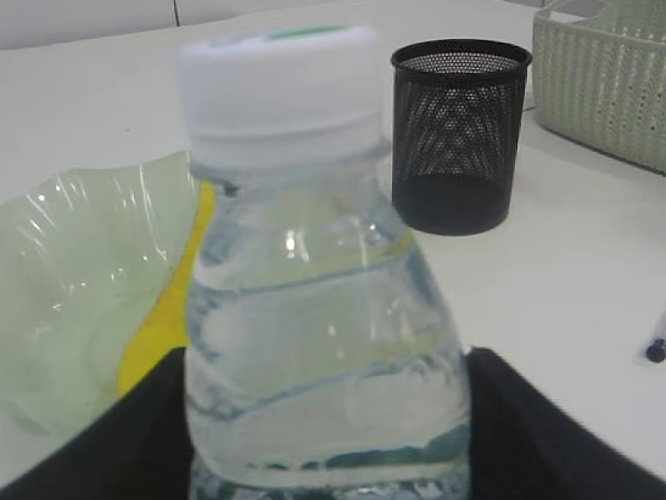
> Which has the lower depth value, the banana at pixel <155, 331> or the pale green plate at pixel <39, 285>?
The banana.
> Can you tell how far the spot at pixel <555, 129> is from the camera?
527 mm.
> camera to the spot at pixel <614, 236> distance pls
388 mm.
> Depth ordering question: the spot at pixel <10, 151> in front of the spot at pixel <274, 11> relative to the camera? Return a boolean.
True
> If you stretched a string from the banana at pixel <155, 331> straight to the spot at pixel <10, 151>, how long would it be?
348 mm.
> Depth reading at the spot at pixel <78, 95>?
628 mm.
> How far off is the spot at pixel <135, 393> from whoever took this picture?
99 mm.
